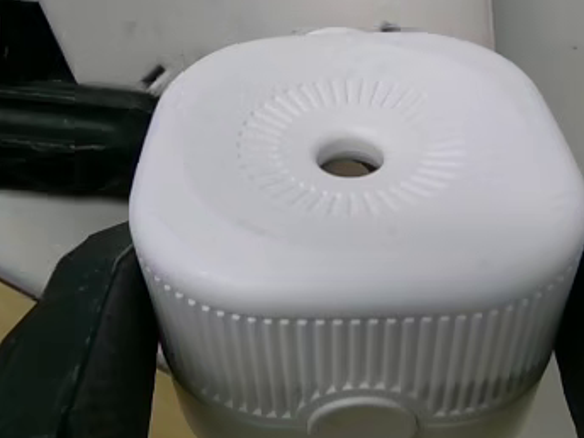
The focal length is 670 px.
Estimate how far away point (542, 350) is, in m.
0.080
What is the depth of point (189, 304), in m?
0.073
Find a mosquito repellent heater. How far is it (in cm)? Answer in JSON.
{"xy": [357, 214], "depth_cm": 7.6}
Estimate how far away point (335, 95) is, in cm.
9.7
